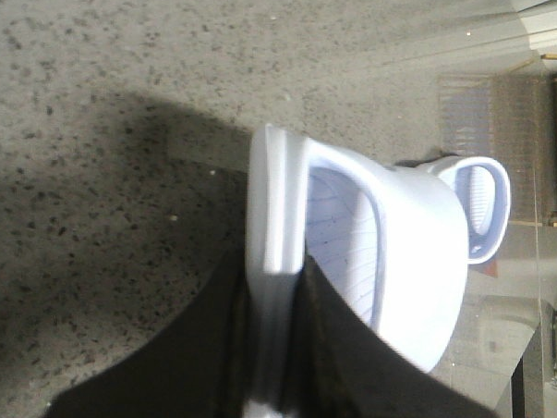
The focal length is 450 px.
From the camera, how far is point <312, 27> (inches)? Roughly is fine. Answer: Estimated at 10 in.
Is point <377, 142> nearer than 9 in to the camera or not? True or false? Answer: false
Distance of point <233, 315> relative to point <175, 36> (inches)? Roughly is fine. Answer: Roughly 5 in in a straight line.
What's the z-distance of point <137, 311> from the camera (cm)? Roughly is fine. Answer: About 16 cm.
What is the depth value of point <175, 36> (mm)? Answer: Close to 174 mm.
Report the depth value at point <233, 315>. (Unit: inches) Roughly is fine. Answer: Approximately 3 in.
